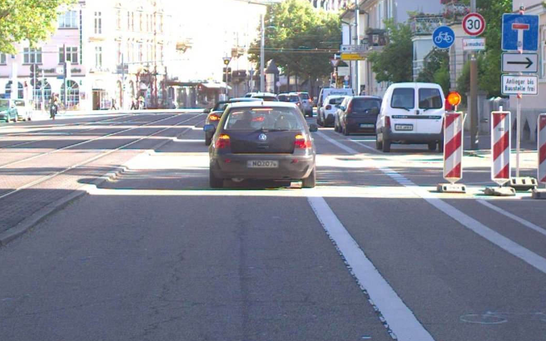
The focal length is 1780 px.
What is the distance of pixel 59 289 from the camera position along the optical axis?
45.6ft

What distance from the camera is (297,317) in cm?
1226

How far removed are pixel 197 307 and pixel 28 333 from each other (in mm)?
1734

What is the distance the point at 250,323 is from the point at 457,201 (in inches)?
559

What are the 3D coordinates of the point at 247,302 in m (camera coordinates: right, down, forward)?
(-0.19, 0.96, 13.12)

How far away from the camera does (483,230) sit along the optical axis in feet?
67.6

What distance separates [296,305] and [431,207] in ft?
37.7

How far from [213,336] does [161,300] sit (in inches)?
78.1

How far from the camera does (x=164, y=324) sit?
11.8 m

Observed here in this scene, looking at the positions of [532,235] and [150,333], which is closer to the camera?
[150,333]

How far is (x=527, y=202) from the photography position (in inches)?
1012

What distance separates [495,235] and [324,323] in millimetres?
8323

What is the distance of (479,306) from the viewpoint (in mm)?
13002

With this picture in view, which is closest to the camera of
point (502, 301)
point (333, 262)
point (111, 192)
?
point (502, 301)

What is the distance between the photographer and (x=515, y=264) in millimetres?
16430

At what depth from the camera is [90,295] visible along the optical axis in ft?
44.4

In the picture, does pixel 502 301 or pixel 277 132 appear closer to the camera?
pixel 502 301

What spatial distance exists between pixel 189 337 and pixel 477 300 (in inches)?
119

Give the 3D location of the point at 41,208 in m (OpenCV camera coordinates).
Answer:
(-2.85, 0.46, 22.02)

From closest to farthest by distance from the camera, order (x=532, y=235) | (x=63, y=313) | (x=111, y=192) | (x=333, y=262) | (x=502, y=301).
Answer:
(x=63, y=313)
(x=502, y=301)
(x=333, y=262)
(x=532, y=235)
(x=111, y=192)

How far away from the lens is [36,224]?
1971cm

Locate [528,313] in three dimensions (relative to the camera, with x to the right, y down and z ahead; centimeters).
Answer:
(181, 101, 1271)
